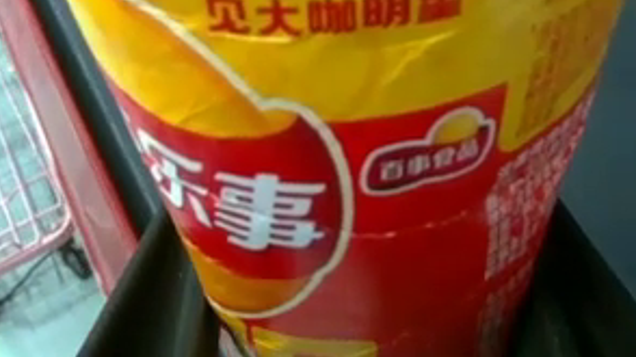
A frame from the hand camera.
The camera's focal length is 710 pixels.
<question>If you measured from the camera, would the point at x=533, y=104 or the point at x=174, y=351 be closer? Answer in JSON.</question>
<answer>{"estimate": "point at x=533, y=104"}</answer>
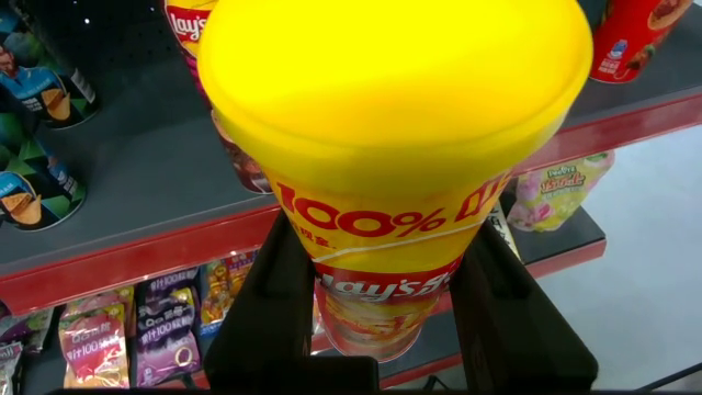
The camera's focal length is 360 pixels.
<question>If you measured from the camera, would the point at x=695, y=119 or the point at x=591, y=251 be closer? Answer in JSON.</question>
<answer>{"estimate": "point at x=695, y=119"}</answer>
